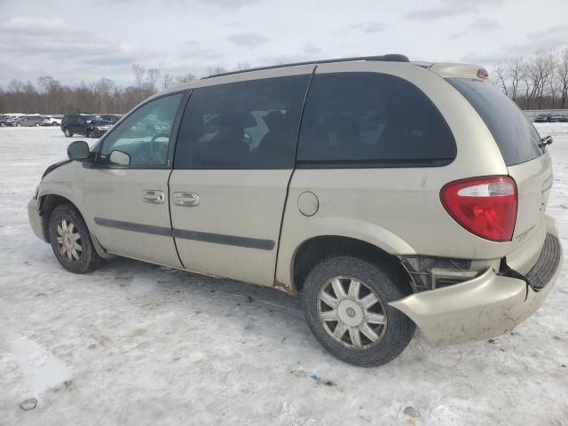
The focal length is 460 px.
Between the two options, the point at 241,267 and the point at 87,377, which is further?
the point at 241,267

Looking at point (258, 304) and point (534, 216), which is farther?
point (258, 304)

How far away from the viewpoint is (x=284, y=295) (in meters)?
4.04

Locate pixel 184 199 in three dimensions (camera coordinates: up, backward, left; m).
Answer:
(0.10, -3.49, 0.75)

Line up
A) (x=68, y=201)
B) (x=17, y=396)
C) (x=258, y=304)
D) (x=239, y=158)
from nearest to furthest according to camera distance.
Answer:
(x=17, y=396) < (x=239, y=158) < (x=258, y=304) < (x=68, y=201)

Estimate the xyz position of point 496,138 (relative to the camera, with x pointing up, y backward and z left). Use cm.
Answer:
(40, -250, -115)

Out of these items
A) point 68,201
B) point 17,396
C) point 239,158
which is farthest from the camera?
point 68,201

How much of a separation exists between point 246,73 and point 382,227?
5.40 feet

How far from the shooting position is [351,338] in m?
2.86

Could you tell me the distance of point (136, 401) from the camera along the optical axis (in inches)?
101

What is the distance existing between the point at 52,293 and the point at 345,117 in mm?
3049

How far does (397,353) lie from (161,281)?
244 cm

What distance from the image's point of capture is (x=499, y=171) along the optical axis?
2.38 metres

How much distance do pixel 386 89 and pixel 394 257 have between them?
987mm

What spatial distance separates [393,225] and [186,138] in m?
1.82

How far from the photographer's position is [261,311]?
146 inches

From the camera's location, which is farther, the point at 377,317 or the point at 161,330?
the point at 161,330

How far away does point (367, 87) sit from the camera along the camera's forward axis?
279 centimetres

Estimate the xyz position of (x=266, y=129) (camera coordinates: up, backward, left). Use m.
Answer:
(0.57, -3.17, 0.12)

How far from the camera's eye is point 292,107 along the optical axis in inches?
120

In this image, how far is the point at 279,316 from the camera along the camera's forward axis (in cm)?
362

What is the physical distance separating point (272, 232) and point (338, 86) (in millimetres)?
1023

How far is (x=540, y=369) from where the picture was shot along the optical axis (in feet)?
9.16
